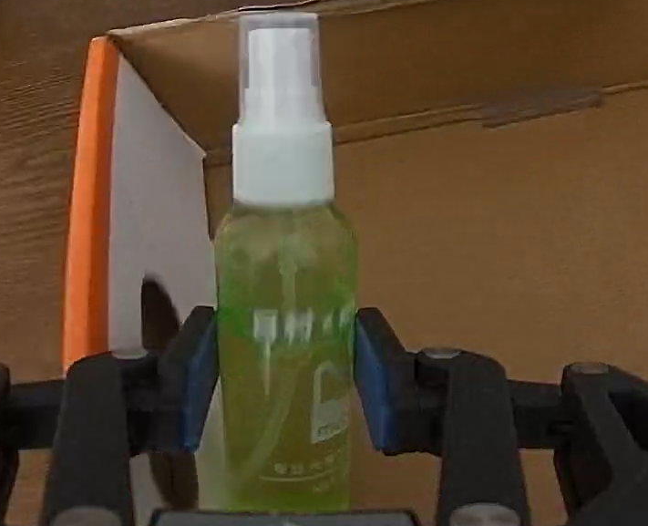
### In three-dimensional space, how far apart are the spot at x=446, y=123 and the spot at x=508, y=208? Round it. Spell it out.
two inches

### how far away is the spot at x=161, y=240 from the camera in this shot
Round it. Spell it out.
seven inches

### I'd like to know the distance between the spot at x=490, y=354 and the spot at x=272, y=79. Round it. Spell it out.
five inches

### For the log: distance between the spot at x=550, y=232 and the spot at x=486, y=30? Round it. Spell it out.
three inches

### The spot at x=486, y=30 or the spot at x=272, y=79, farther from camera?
the spot at x=486, y=30

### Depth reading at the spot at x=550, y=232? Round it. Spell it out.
nine inches

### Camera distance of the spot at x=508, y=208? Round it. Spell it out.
nine inches

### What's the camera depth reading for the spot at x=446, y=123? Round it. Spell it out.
ten inches

